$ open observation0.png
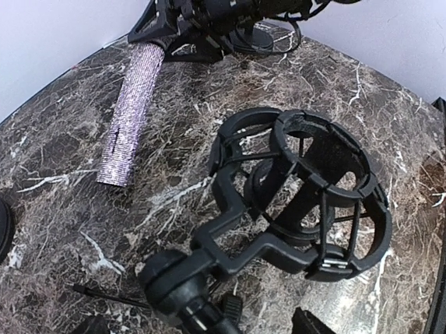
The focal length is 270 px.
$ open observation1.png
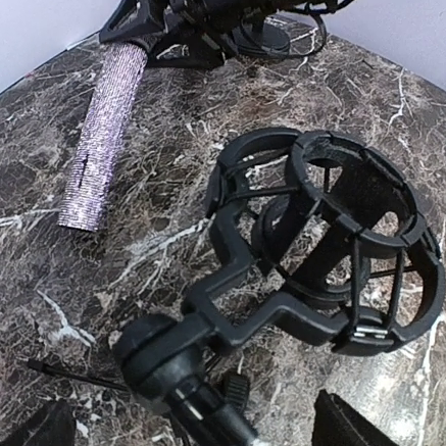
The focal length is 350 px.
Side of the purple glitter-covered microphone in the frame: left.
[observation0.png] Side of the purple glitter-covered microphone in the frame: left.
